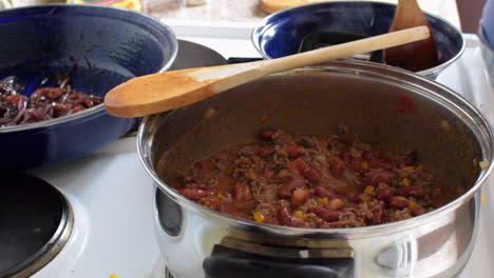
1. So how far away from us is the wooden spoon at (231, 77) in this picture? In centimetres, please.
66.8cm.
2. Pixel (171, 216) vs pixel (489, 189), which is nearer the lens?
Pixel (171, 216).
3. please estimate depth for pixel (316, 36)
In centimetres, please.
95.4cm.
